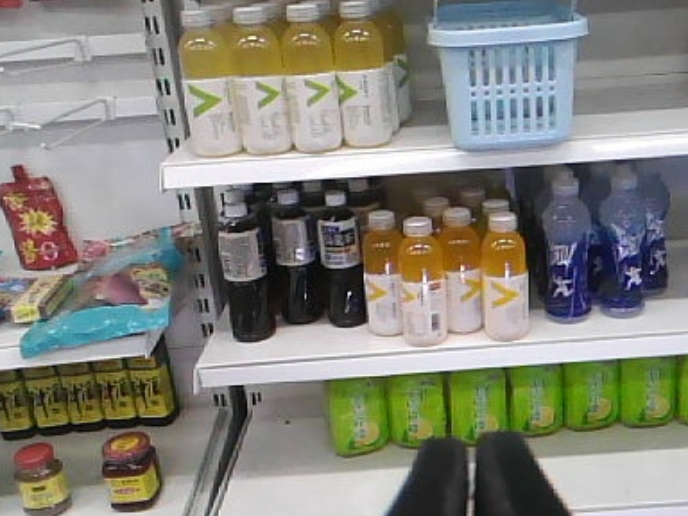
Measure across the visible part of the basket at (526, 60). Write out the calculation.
Actual size ≈ 16.4 cm
Edge pixels: (441, 66), (573, 58)
Size in pixels = √((573 - 441)² + (66 - 58)²) = 132 px
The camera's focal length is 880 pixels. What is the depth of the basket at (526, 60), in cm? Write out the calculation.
Depth = focal length · actual size / size in pixels = 880 · 16.4 / 132 = 109.3 cm
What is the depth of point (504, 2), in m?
1.30
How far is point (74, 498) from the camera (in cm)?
140.2
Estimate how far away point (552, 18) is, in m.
1.17
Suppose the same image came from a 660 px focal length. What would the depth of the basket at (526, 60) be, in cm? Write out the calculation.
Depth = focal length · actual size / size in pixels = 660 · 16.4 / 132 = 82.0 cm
